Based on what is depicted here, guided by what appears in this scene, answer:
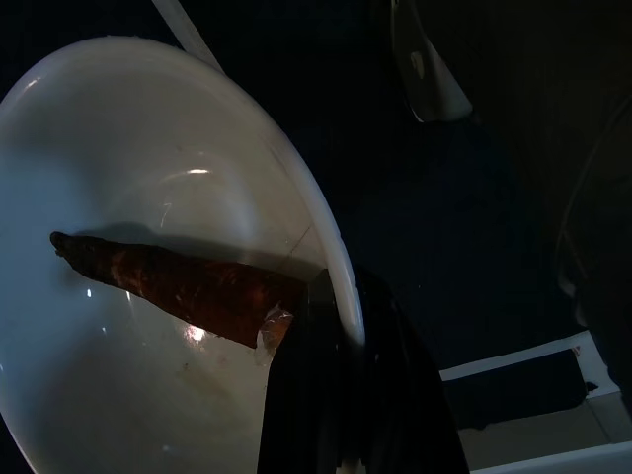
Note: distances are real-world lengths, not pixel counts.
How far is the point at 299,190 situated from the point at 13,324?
140 mm

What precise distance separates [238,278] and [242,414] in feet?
0.170

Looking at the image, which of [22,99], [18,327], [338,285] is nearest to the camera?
[338,285]

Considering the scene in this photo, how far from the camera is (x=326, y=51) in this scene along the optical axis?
50.2 cm

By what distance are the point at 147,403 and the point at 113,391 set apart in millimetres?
15

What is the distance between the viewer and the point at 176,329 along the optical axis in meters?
0.156

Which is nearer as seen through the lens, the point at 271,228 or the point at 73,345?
the point at 271,228

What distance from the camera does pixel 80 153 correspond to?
0.441 feet

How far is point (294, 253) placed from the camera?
0.374ft

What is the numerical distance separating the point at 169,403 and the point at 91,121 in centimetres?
10.3

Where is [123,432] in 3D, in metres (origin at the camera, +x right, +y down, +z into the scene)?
(-0.073, 0.074, 0.149)

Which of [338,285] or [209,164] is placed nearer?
[338,285]

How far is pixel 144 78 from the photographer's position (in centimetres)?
9.7

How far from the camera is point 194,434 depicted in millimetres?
145

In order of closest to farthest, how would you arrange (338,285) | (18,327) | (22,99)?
(338,285)
(22,99)
(18,327)

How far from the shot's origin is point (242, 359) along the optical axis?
0.144 metres

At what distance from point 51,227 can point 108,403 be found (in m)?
0.070

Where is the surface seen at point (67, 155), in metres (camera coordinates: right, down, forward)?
(-0.085, -0.027, 0.134)

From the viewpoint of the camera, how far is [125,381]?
156mm

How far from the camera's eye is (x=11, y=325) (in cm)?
14.9

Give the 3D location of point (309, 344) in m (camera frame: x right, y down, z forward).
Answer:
(-0.002, 0.019, 0.070)

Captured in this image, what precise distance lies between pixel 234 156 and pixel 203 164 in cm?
1.4
